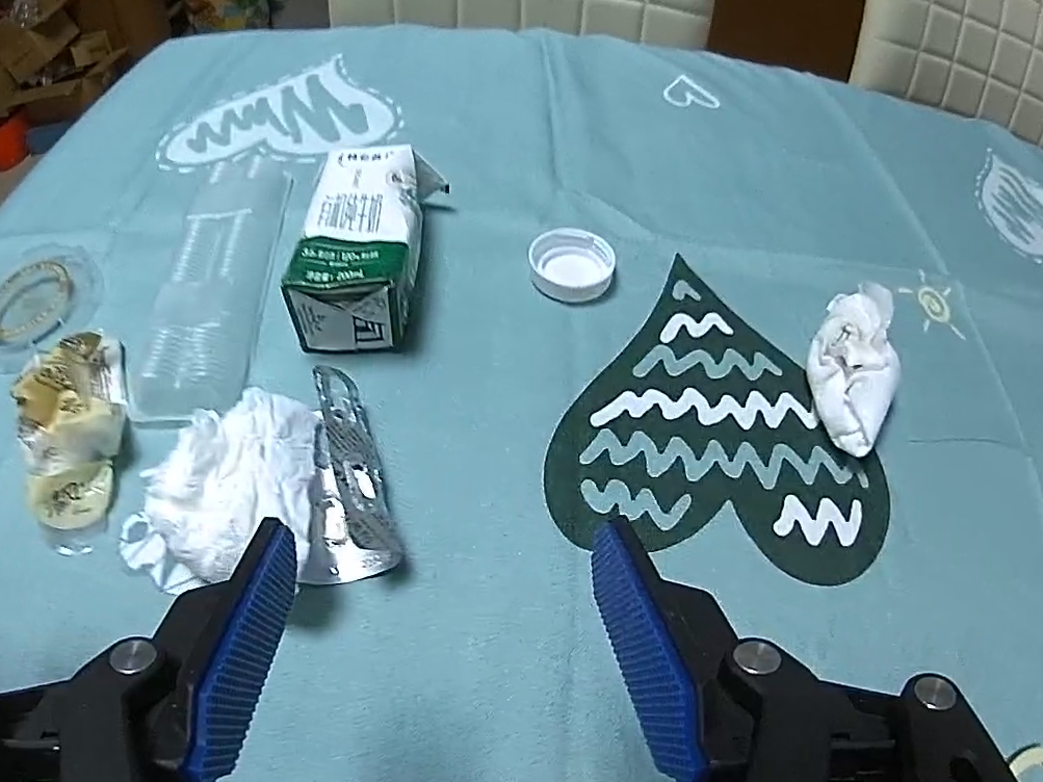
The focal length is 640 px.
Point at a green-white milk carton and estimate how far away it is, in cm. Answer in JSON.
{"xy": [357, 263], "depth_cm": 24.7}
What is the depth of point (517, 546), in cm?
21.4
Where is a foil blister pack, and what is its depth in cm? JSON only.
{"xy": [350, 489], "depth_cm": 21.0}
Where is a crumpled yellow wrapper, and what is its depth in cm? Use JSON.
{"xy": [69, 429], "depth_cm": 21.3}
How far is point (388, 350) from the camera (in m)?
0.27
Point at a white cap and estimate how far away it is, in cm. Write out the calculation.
Pixel: (573, 263)
Endpoints: (529, 266), (616, 266)
Size in the image = 616 − 529 = 87 px
True size ≈ 4.0 cm
Depth = focal length × true size / size in the image = 640 × 4.0 / 87 = 29.4 cm
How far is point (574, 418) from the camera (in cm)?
24.5
